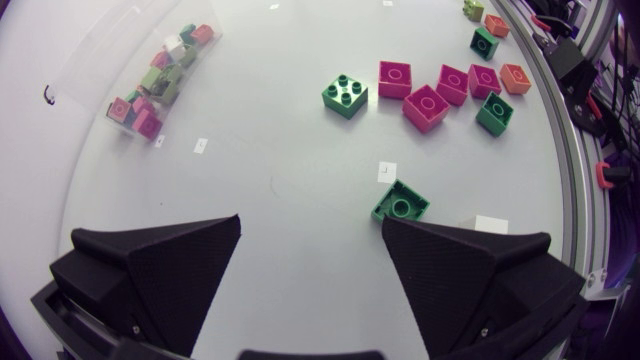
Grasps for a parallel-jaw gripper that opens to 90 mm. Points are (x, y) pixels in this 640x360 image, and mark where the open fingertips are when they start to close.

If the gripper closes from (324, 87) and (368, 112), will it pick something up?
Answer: Yes

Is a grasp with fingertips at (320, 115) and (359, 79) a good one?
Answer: Yes

